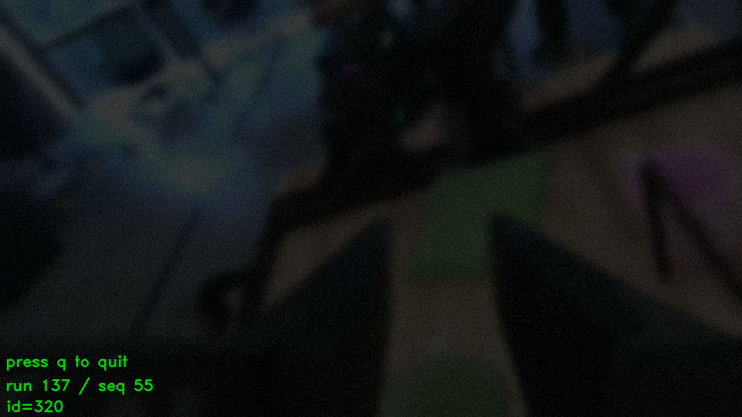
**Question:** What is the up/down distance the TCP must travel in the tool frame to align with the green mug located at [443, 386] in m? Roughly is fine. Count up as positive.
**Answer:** -0.21

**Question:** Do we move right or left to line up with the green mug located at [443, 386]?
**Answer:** right

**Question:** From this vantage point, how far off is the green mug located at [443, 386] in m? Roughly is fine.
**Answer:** 0.34

